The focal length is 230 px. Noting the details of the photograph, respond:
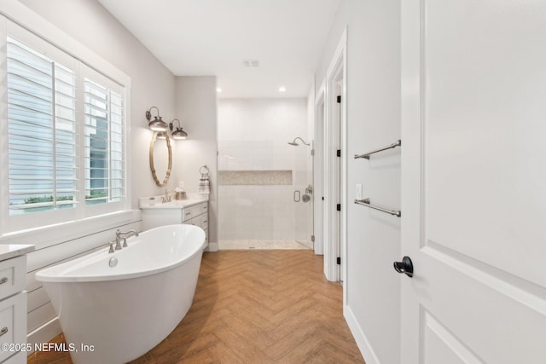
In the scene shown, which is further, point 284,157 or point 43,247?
point 284,157

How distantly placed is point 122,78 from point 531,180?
3.29 meters

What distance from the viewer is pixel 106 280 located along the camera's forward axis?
4.50 feet

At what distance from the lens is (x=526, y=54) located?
0.40m

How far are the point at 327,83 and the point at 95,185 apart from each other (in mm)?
2707

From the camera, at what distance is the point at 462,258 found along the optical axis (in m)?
0.56

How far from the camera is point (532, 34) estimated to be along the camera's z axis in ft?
1.30

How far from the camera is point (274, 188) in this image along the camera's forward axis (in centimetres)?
468

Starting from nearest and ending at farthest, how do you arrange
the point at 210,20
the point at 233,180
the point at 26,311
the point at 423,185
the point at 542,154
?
the point at 542,154
the point at 423,185
the point at 26,311
the point at 210,20
the point at 233,180

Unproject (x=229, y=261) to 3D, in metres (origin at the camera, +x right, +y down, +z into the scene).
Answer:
(-0.65, 1.20, 3.47)

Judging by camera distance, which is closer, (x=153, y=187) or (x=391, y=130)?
(x=391, y=130)

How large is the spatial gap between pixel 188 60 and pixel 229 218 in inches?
111

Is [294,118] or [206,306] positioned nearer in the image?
[206,306]

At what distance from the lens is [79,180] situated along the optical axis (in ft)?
6.57

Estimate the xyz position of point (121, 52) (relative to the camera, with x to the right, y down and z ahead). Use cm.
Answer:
(-172, -148, 261)

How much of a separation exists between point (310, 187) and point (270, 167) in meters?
0.99

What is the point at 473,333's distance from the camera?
1.69 feet

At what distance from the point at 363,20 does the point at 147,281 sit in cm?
230

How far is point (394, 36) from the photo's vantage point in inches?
45.4

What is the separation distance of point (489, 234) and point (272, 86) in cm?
425

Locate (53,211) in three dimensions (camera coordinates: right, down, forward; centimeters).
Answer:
(-170, 23, 178)

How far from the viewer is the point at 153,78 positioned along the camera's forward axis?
326cm

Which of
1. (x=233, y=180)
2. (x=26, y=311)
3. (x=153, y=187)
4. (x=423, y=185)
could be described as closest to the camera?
(x=423, y=185)
